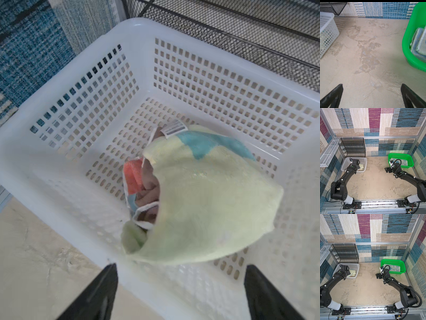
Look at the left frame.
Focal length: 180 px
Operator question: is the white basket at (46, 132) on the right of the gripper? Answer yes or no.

no

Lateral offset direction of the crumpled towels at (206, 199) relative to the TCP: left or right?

right

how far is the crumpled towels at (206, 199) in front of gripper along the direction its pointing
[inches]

2.2 in or so.

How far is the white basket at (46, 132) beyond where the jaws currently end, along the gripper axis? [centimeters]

14.8 cm ahead.

